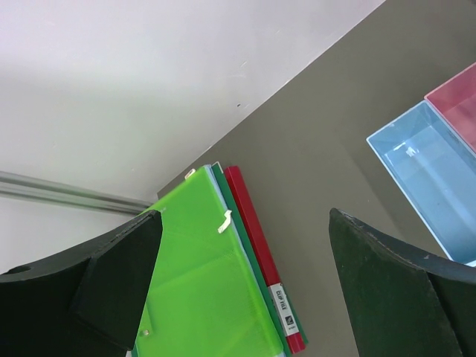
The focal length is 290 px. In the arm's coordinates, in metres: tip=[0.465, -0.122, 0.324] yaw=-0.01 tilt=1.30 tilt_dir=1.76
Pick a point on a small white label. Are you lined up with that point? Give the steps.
Small white label: at (280, 299)
Going straight down, the gripper lands at: (380, 261)
Offset right in the picture ≈ -0.146 m
Offset up in the picture ≈ -0.047 m
Picture right, in the arm's axes = (cos(yaw), sin(yaw)) = (cos(-0.01), sin(-0.01)) = (1.000, -0.010)
Picture up, in the arm's axes = (-sin(yaw), cos(yaw)) = (0.010, 1.000)
Move = offset right × picture right + offset up × picture up = -0.146 × (1.000, -0.010) + (-0.047) × (0.010, 1.000) = (-0.146, -0.046) m
Goal = tip + move = (0.465, -0.122) + (-0.146, -0.046) = (0.319, -0.168) m
Distance to move = √((-0.146)² + (-0.046)²) = 0.153 m
Lined up (within 0.02 m)? 0.153 ≥ 0.02, so no
